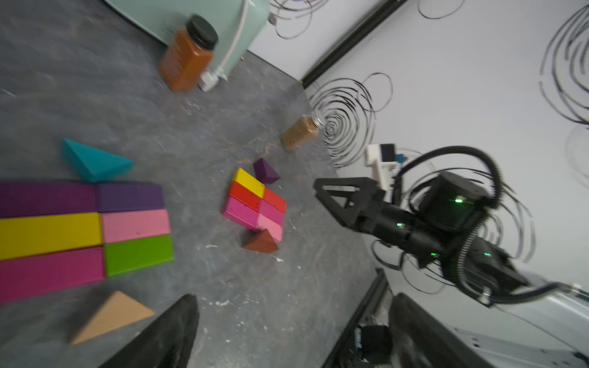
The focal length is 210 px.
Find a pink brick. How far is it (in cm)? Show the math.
Position in the image: (138, 224)
Edges: (134, 211), (137, 238)
Span in the image = √((137 − 134)² + (238 − 211)²) = 27 px
Actual span ≈ 2.8 cm
Distance = focal length × actual span / span in the image = 210 × 2.8 / 27 = 21.8 cm
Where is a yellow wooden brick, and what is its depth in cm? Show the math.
Position in the image: (242, 177)
Edges: (235, 173), (264, 191)
Span in the image = √((264 − 235)² + (191 − 173)²) = 34 px
Actual span ≈ 6.2 cm
Distance = focal length × actual span / span in the image = 210 × 6.2 / 34 = 38.3 cm
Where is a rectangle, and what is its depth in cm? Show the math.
Position in the image: (60, 235)
Edges: (48, 216), (51, 252)
Span in the image = √((51 − 48)² + (252 − 216)²) = 36 px
Actual span ≈ 3.0 cm
Distance = focal length × actual span / span in the image = 210 × 3.0 / 36 = 17.5 cm
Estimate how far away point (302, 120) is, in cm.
49.1
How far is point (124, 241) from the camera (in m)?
0.21
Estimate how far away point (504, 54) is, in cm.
52.5
